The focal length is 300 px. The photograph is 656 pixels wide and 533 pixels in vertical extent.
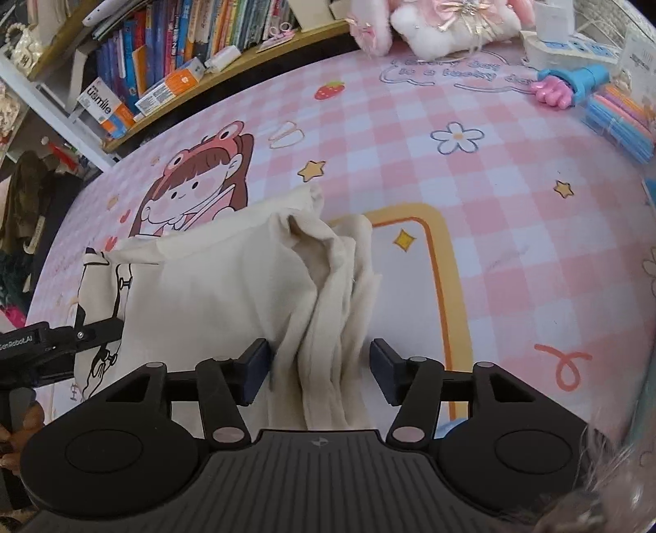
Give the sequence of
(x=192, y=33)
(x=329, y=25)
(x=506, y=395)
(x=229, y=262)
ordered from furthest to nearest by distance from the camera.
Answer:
(x=192, y=33)
(x=329, y=25)
(x=229, y=262)
(x=506, y=395)

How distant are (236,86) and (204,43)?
11.8cm

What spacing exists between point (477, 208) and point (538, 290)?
67mm

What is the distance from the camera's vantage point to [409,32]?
0.802 feet

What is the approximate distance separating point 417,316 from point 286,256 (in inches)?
3.14

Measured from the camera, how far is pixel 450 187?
0.19m

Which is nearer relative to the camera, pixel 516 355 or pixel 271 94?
pixel 516 355

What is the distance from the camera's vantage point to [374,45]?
11.31 inches

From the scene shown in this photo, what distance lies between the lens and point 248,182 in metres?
0.28

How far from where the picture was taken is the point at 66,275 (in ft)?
1.38

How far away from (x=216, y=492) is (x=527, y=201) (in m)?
0.21

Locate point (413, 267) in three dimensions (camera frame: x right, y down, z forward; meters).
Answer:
(0.058, -0.003, 0.178)

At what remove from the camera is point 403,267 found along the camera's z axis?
181mm

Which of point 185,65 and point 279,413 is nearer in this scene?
point 279,413

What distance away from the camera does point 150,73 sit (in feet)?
1.47

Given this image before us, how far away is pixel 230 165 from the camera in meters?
0.31

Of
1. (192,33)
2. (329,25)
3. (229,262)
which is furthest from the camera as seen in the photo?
(192,33)

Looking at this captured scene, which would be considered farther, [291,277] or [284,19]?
[284,19]

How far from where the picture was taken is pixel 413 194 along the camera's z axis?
20.1 cm

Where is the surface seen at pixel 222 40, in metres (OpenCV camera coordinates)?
(-0.166, -0.406, 0.403)

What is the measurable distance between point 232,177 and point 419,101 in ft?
0.66

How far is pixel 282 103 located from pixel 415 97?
16.7cm

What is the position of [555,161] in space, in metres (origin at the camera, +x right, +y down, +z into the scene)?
(0.176, -0.082, 0.164)
